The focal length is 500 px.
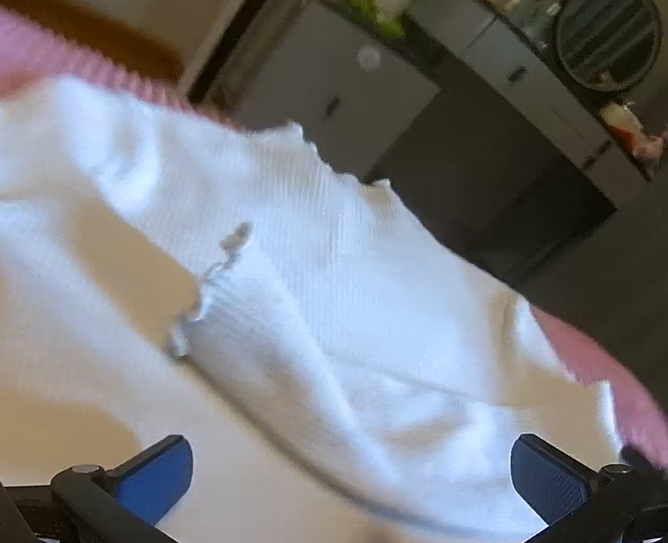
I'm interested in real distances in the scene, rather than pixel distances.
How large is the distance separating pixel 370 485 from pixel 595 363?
0.453 meters

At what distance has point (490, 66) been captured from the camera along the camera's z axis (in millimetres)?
1161

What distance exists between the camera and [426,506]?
186mm

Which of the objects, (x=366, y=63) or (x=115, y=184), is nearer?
(x=115, y=184)

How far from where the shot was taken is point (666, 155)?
1370 millimetres

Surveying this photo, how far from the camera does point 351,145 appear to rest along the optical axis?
1297 mm

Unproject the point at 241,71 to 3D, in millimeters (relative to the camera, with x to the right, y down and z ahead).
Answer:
(-263, -569, 1330)

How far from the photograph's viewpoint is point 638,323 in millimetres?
1238

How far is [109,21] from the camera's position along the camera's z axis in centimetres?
140.6

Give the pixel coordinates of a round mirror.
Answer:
(608, 34)

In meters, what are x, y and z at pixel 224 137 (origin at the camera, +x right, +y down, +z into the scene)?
(-0.068, -0.084, 0.299)

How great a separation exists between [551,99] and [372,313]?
1.203 m

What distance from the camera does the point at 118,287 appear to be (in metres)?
0.172

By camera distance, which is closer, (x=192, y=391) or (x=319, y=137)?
(x=192, y=391)

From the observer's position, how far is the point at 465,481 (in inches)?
8.23

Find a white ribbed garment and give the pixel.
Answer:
[321,304]

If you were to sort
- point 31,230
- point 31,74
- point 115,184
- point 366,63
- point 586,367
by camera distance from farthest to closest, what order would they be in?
1. point 366,63
2. point 586,367
3. point 31,74
4. point 115,184
5. point 31,230

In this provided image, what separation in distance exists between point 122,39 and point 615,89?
67.05 inches

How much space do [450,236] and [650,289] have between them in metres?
0.861
